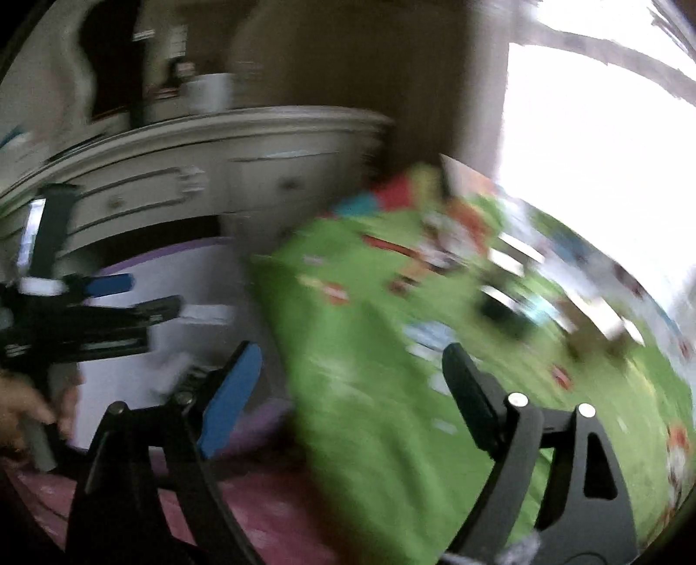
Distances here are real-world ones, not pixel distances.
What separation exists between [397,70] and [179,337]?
66.3 centimetres

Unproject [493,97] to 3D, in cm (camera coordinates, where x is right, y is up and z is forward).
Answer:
(29.2, 35.8, 40.5)

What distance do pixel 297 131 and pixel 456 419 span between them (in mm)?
516

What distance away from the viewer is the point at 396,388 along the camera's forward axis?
21.6 cm

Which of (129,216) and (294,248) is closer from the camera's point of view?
(294,248)

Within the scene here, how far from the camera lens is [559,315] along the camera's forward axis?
1.026 feet

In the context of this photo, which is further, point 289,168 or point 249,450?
point 289,168

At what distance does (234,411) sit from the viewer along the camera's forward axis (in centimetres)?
7.7

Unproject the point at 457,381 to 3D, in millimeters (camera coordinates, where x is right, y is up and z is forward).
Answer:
(40, -41, 89)

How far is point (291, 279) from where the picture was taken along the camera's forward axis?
28.8 centimetres

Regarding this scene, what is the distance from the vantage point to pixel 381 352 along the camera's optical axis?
0.248 meters

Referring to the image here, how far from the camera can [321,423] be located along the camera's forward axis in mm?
183

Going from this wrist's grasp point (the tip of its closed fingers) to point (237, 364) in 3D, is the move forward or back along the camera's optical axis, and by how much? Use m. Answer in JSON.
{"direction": "back", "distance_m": 0.042}

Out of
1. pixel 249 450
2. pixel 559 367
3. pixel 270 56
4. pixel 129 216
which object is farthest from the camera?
pixel 270 56

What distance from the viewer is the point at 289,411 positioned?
191 millimetres

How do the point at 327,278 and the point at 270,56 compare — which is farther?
the point at 270,56

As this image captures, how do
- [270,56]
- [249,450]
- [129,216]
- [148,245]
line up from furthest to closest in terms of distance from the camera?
1. [270,56]
2. [148,245]
3. [129,216]
4. [249,450]

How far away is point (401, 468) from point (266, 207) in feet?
1.647

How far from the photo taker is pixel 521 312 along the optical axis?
272 millimetres

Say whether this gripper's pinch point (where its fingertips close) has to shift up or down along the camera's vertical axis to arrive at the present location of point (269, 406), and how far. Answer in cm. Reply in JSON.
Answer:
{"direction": "down", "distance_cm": 6.9}

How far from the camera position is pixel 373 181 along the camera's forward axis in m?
0.613

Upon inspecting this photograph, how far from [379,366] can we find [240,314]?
0.170 m

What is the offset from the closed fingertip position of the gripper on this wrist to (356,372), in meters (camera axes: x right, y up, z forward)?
(0.004, -0.054, 0.099)

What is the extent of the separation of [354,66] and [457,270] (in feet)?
2.129

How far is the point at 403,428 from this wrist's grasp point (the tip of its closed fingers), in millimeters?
111

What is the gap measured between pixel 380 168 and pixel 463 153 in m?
0.203

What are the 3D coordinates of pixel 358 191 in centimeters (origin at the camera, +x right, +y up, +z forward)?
(1.7, 18.8, 61.4)
